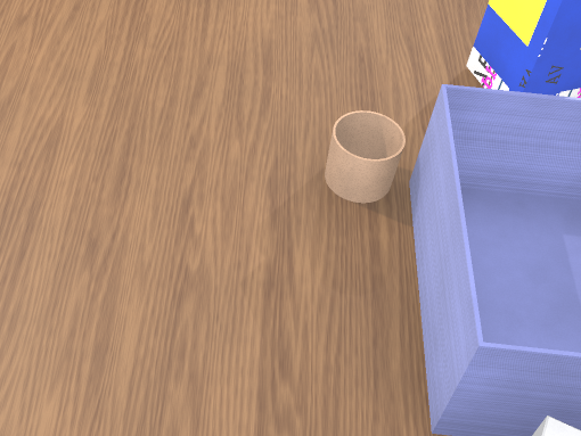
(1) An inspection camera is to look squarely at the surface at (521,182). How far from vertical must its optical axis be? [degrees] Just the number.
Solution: 90
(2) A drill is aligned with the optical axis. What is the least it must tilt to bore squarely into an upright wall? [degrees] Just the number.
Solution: 49
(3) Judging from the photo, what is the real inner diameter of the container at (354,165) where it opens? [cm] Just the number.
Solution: 4.1
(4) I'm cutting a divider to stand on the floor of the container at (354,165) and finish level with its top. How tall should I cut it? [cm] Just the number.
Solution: 3.6
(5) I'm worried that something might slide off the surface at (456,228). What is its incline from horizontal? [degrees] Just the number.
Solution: 89
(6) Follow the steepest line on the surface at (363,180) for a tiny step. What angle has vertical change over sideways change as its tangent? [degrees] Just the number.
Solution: 89
